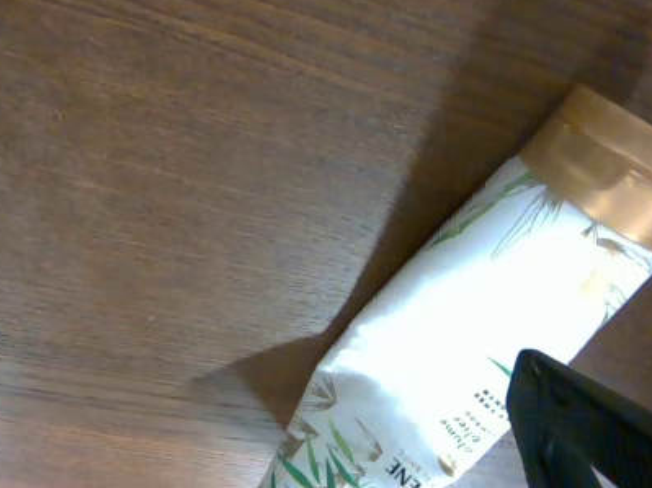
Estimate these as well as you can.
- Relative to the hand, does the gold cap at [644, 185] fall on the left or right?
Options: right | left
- right
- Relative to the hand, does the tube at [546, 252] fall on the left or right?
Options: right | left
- right
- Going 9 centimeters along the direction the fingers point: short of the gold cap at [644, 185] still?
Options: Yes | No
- No
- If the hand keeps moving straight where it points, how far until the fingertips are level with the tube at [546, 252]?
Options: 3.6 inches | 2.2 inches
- 2.2 inches
